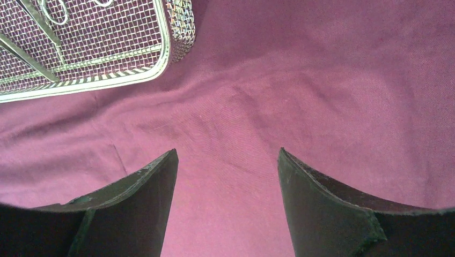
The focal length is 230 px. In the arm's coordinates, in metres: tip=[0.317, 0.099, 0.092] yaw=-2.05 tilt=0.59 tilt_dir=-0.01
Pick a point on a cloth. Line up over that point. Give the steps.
Cloth: pixel (318, 77)
Spot straight below the gripper: (251, 117)
Offset right in the image ~ 0.055 m
Offset up in the image ~ 0.040 m
Image right, in the arm's axes = (cos(yaw), sin(yaw)) = (cos(-2.05), sin(-2.05)) = (-0.461, -0.887)
Image up, in the arm's axes = (-sin(yaw), cos(yaw)) = (0.887, -0.461)
Move = offset right * image right + offset up * image up = 0.055 * (-0.461, -0.887) + 0.040 * (0.887, -0.461) = (0.010, -0.067) m
Target = tip + move = (0.317, 0.099) + (0.010, -0.067) = (0.327, 0.032) m
Distance to move = sqrt(0.010**2 + (-0.067)**2) = 0.068 m
Lined up before the move (within 0.02 m)? 0.068 >= 0.02, so no
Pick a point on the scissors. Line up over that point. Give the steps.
Scissors: pixel (14, 49)
Spot straight below the gripper: (251, 117)
Offset right in the image ~ -0.263 m
Offset up in the image ~ 0.059 m
Image right, in the arm's axes = (cos(yaw), sin(yaw)) = (cos(-2.05), sin(-2.05)) = (-0.461, -0.887)
Image up, in the arm's axes = (-sin(yaw), cos(yaw)) = (0.887, -0.461)
Move = offset right * image right + offset up * image up = -0.263 * (-0.461, -0.887) + 0.059 * (0.887, -0.461) = (0.174, 0.206) m
Target = tip + move = (0.317, 0.099) + (0.174, 0.206) = (0.491, 0.305) m
Distance to move = sqrt(0.174**2 + 0.206**2) = 0.270 m
Lined up before the move (within 0.02 m)? 0.270 >= 0.02, so no
